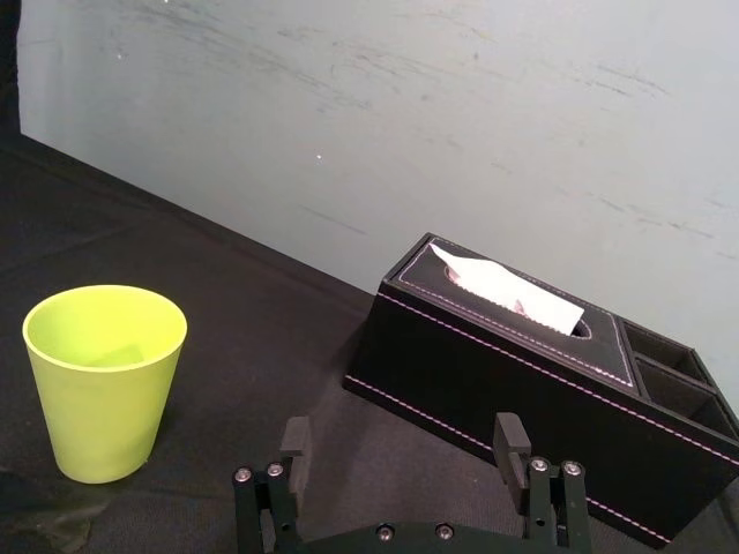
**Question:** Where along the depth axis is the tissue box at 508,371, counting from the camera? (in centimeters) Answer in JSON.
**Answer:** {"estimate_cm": 28.6}

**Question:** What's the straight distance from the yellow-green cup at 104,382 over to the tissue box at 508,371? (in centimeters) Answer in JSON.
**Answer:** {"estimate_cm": 22.0}

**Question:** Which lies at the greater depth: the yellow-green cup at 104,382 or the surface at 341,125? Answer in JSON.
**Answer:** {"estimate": "surface at 341,125"}

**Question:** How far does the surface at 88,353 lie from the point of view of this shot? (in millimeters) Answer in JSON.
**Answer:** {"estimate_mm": 223}

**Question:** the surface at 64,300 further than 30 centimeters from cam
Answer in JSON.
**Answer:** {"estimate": false}

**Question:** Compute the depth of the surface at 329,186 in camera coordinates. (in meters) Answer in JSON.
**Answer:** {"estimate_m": 0.723}

